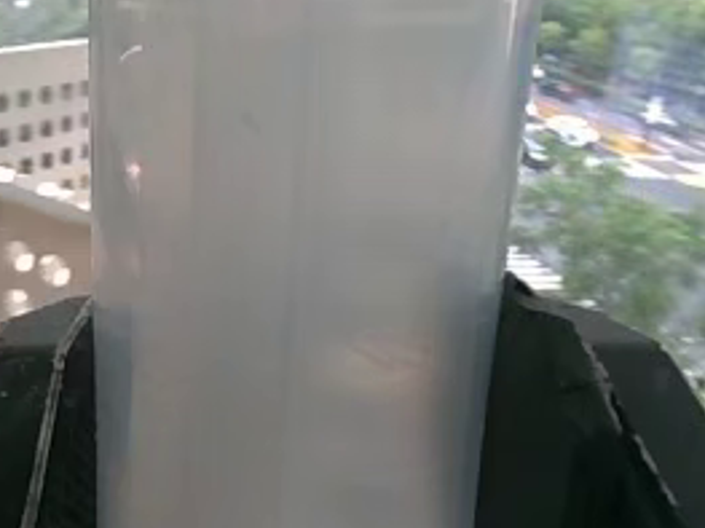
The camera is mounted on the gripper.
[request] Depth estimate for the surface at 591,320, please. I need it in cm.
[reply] 8.8 cm
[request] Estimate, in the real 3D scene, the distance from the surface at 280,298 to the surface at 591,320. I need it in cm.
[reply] 2.5 cm
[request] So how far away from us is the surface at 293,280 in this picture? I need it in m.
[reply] 0.081 m
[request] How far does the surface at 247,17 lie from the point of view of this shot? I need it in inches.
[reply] 3.0 in
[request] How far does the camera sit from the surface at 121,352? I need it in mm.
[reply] 87 mm
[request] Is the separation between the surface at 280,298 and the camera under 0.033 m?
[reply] no
